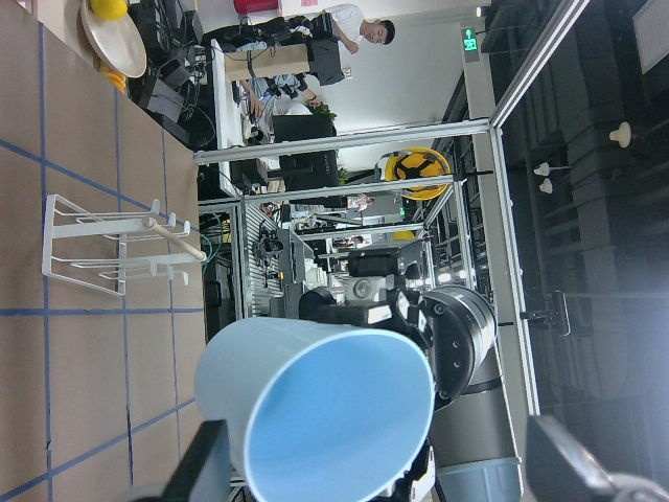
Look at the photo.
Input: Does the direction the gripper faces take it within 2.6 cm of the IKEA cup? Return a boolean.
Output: false
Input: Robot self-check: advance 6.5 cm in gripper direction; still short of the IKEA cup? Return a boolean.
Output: true
